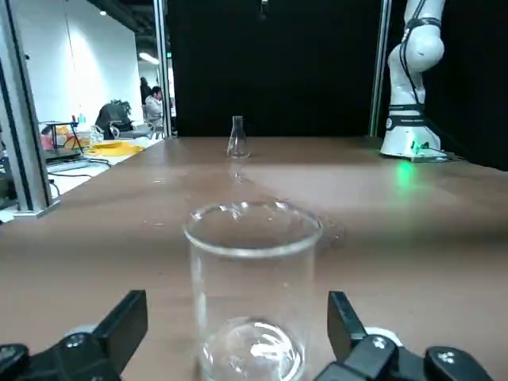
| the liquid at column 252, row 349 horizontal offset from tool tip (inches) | right 0.2 |
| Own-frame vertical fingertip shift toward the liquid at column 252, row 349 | down |
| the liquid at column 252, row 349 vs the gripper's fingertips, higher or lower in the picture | lower |
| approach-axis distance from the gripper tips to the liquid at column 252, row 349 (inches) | 2.3 |
